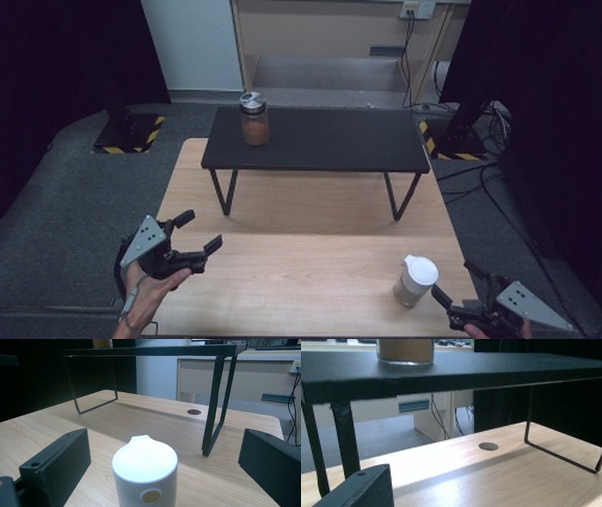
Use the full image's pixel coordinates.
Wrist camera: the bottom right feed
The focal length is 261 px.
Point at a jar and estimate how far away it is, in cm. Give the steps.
Position in the image: (404, 339)
Edges: (377, 340), (432, 340)
Size in the image = 432 - 377 = 55 px
True size ≈ 5.5 cm
Distance = focal length * true size / size in the image = 261 * 5.5 / 55 = 26.1 cm
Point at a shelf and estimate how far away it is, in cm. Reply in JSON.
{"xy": [452, 373], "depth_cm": 22.5}
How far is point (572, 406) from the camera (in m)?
1.499
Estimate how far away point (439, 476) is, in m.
0.535
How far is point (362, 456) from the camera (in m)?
1.933
